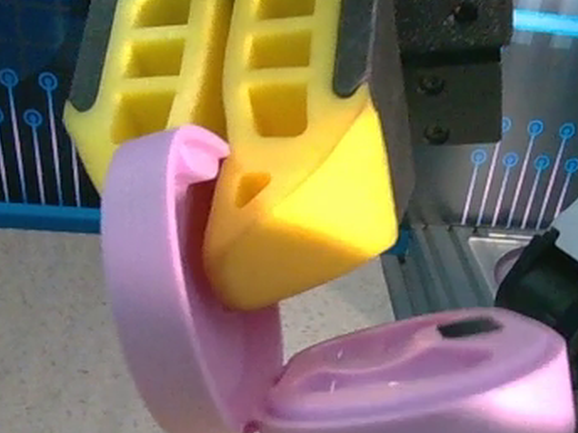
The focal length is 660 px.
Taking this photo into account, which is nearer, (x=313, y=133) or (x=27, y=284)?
(x=313, y=133)

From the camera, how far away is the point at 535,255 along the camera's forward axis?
16.03 inches

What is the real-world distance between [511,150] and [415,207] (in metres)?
0.121

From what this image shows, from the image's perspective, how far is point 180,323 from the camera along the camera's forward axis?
0.066 m

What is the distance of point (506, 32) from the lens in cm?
14.8

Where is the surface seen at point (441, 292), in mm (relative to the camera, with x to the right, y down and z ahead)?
(147, 74, 618)

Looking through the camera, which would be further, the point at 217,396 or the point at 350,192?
the point at 350,192

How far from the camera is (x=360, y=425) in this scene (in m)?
0.063

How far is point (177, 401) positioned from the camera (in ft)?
0.228

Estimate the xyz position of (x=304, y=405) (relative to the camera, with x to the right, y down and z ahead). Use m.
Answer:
(0.002, 0.020, 0.069)

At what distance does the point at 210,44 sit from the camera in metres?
0.117

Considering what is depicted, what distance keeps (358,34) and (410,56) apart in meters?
0.053

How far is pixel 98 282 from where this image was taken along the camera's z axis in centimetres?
59.7

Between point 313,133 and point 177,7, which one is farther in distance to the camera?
point 177,7

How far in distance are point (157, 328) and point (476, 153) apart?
675mm

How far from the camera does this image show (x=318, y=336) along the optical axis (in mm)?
549

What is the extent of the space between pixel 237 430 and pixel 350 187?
4.6 centimetres

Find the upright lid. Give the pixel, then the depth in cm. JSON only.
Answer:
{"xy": [163, 301], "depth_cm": 6.6}
